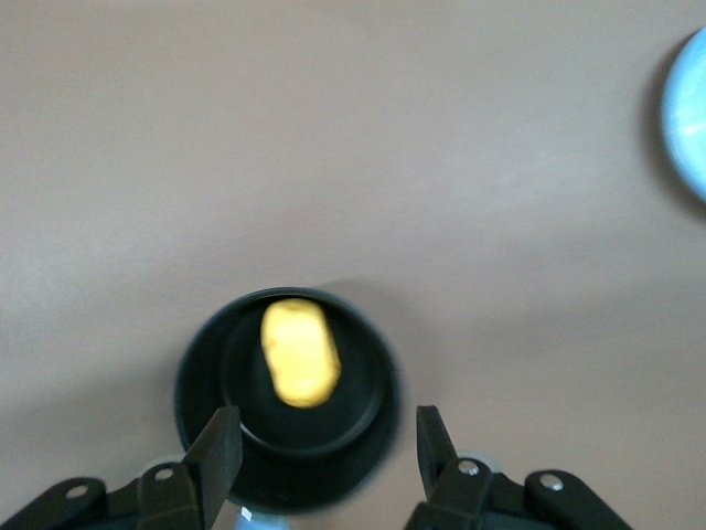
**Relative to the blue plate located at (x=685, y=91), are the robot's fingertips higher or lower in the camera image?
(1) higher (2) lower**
2

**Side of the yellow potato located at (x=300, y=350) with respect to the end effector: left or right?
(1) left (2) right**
1

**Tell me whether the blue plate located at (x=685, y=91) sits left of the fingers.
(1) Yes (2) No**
2

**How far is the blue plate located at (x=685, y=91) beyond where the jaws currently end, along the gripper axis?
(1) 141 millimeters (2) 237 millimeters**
2

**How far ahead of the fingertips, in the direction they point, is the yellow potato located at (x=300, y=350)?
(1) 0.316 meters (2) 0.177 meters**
2

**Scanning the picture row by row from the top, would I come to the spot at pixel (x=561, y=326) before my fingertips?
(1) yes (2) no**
1

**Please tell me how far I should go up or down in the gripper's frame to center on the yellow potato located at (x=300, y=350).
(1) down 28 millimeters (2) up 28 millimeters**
1

